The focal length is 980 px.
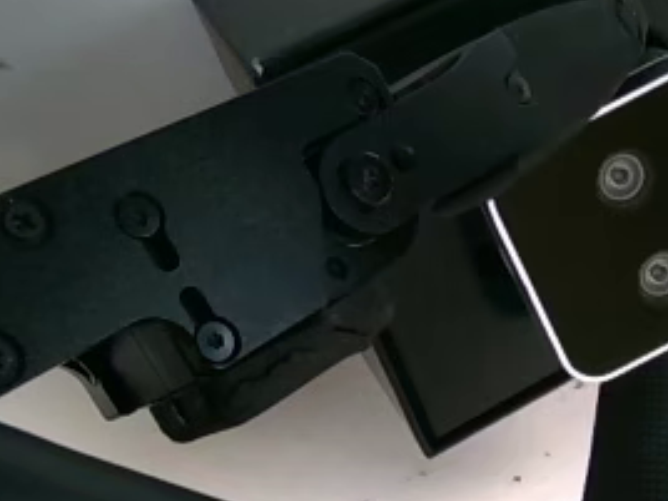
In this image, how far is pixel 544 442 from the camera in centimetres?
25.8

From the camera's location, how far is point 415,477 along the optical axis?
246 mm

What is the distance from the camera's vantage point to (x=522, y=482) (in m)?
0.263

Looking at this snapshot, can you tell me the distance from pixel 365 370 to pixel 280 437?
0.024 meters

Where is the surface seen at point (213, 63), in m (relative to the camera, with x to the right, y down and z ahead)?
(-0.019, -0.031, 0.176)

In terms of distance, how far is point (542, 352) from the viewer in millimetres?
183

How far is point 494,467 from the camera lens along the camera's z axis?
0.255m

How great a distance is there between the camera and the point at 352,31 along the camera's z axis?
13.9cm

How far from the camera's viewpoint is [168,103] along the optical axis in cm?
17.6

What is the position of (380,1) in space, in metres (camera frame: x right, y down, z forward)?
(0.007, -0.034, 0.140)

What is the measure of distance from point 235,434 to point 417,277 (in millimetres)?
73

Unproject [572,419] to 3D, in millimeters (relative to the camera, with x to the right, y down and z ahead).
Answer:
(64, 46, 258)

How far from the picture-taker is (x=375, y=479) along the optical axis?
0.241 m

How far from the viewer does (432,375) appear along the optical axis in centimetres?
17.7
